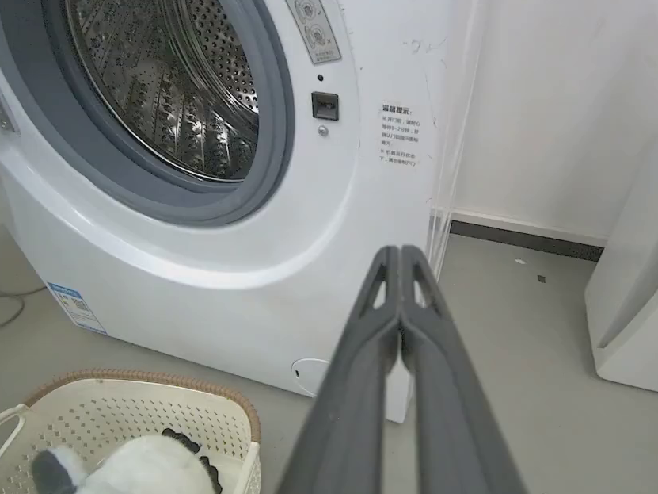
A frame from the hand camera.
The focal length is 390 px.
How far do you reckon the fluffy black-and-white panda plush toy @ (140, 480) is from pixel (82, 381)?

Roughly 169 millimeters

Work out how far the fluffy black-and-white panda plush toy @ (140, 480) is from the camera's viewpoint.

Roughly 444 millimeters

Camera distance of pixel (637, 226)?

Roughly 526 millimeters

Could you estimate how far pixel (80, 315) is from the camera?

Roughly 736 millimeters

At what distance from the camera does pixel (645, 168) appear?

Roughly 522 millimeters

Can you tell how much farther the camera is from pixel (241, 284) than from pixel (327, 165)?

Roughly 139 millimeters

